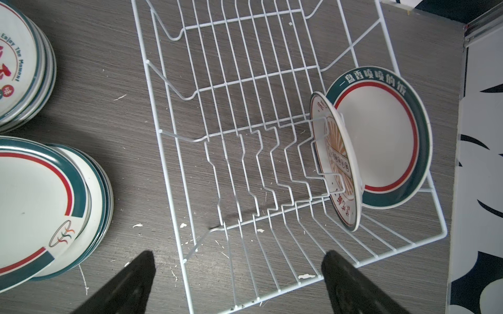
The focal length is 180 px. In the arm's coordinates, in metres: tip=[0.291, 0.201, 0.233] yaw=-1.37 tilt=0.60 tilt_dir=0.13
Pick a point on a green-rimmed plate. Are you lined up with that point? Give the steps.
Green-rimmed plate: at (381, 135)
Going straight down, the gripper lands at: (237, 206)
Error right in the image: about 0.178 m
Error up in the image: about 0.093 m
Image right, in the arm's axes = (cos(yaw), sin(yaw)) = (cos(-1.37), sin(-1.37)) = (0.199, -0.980)
Image up, in the arm's axes = (-sin(yaw), cos(yaw)) = (0.980, 0.199)
Move = error right * image right + error up * image up = 0.178 * (0.199, -0.980) + 0.093 * (0.980, 0.199) = (0.127, -0.156) m
Goal = tip + move = (0.291, 0.201) + (0.127, -0.156) = (0.418, 0.045) m
Distance to move = sqrt(0.127^2 + (-0.156)^2) = 0.201 m
Lined up (within 0.02 m)? 0.201 >= 0.02, so no
